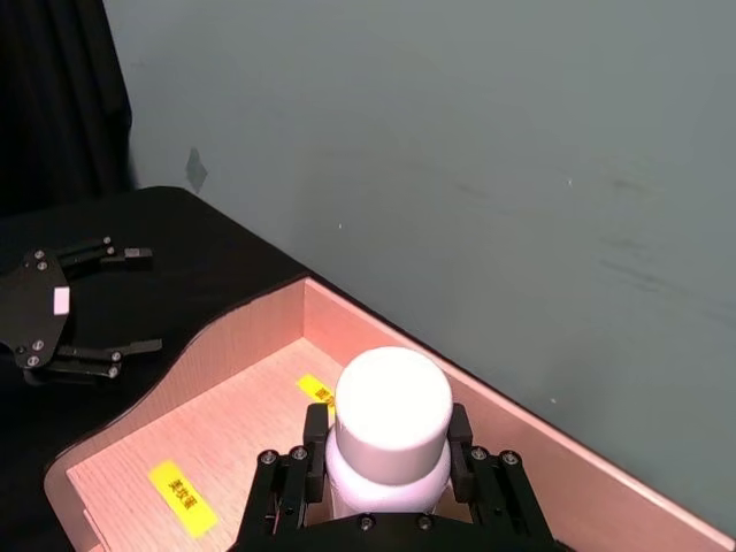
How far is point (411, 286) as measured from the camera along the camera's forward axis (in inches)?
19.38

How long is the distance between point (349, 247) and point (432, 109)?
200 mm

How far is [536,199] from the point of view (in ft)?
1.184

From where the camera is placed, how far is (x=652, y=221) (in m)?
0.308

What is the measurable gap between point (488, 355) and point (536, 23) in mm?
290

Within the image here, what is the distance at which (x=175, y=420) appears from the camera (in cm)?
27.9

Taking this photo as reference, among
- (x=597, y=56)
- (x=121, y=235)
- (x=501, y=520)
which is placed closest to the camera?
(x=501, y=520)

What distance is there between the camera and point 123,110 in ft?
2.753

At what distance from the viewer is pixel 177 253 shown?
0.613 metres

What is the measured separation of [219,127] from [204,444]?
514 mm

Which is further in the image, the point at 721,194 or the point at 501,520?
the point at 721,194

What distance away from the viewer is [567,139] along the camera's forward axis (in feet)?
1.077

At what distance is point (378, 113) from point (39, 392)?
0.398m

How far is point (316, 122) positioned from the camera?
507mm

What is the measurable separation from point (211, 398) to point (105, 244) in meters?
0.138

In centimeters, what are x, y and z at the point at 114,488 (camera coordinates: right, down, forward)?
(-13.4, 11.3, 23.9)

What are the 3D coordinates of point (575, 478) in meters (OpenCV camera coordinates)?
(0.105, 0.101, 0.224)

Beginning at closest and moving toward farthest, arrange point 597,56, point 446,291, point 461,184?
1. point 597,56
2. point 461,184
3. point 446,291

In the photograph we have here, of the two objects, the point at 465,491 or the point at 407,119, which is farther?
the point at 407,119

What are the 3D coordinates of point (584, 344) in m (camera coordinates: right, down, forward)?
(0.182, 0.056, 0.374)

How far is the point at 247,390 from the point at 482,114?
279mm

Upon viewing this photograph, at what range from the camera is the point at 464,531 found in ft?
0.328

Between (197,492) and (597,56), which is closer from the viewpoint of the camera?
(197,492)
